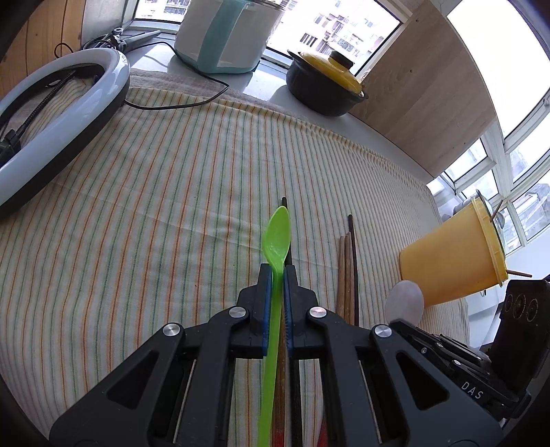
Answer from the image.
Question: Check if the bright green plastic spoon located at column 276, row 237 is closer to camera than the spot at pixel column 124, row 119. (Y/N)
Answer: Y.

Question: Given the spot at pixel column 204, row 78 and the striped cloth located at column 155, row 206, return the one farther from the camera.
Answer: spot at pixel column 204, row 78

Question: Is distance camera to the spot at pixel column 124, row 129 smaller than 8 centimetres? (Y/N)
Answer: N.

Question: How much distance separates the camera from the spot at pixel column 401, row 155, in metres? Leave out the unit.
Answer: 0.534

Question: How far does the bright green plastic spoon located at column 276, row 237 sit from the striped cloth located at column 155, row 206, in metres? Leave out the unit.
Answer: 0.095

